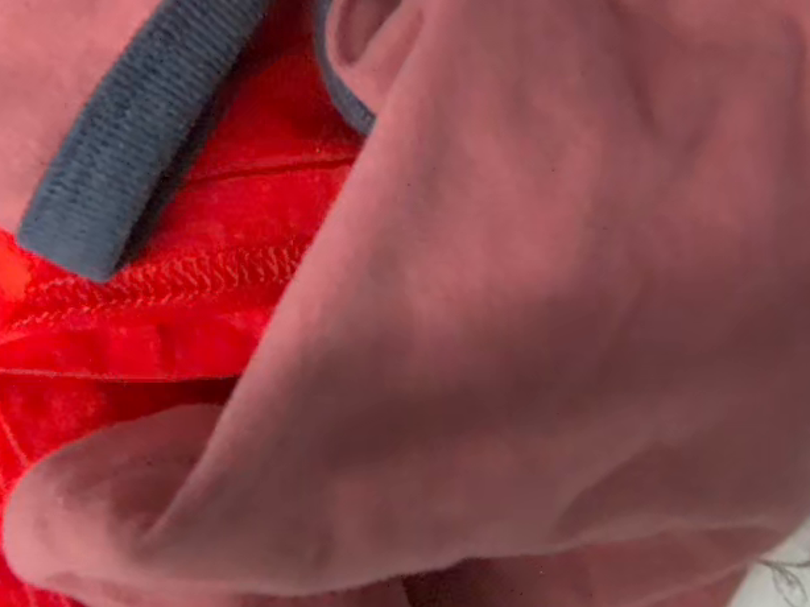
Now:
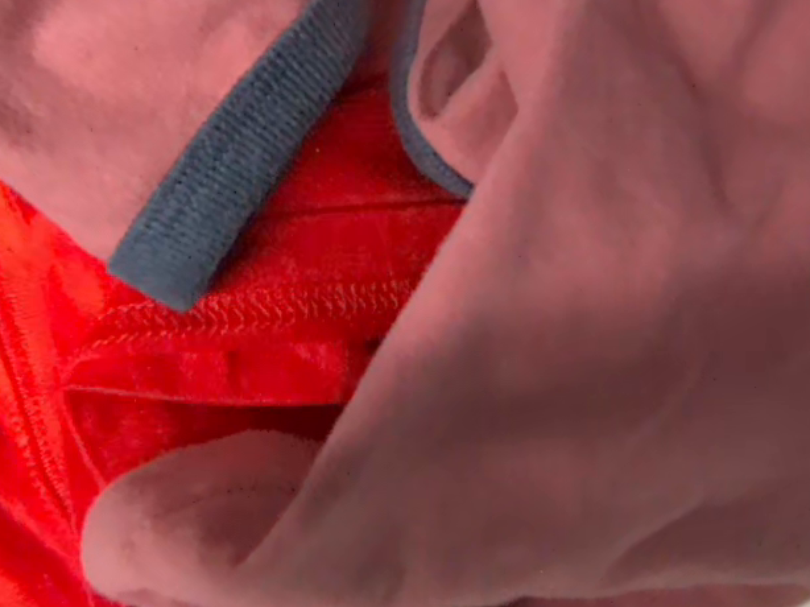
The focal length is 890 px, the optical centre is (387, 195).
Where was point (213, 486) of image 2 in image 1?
[133, 458]
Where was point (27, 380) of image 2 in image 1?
out of view
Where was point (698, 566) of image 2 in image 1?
[655, 514]
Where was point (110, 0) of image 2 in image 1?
out of view
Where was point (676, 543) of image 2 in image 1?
[628, 490]
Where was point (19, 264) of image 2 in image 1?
out of view
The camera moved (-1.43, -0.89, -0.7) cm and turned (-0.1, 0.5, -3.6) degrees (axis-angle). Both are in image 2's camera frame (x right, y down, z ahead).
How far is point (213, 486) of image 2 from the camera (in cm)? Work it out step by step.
Same point in image 1: (133, 458)
Lens distortion: small, but non-square pixels can throw off triangulation
Depth by eye ≈ 14.0 cm
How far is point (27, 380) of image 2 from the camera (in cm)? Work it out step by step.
Same point in image 1: out of view, so can't triangulate
Depth by eye ≈ 19.9 cm
